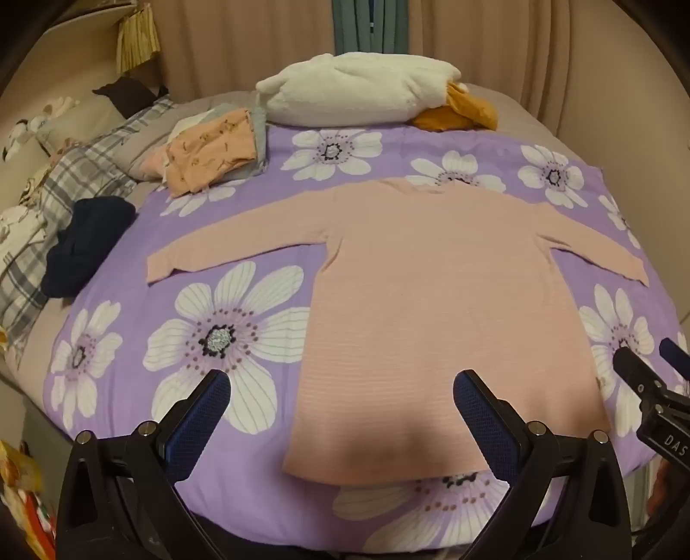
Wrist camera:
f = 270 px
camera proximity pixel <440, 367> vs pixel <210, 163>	Pixel <440, 367>.
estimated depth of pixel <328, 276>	0.35 meters.
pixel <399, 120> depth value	0.55 meters.
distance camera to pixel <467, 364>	0.26 meters.
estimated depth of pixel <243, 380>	0.27 meters.
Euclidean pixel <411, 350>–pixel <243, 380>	0.19 meters.
